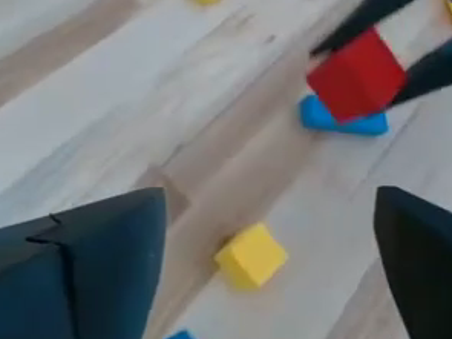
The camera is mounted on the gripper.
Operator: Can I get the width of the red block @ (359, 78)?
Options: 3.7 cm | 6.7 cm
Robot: 3.7 cm
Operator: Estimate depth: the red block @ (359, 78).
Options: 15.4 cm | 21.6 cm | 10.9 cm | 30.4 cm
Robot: 21.6 cm
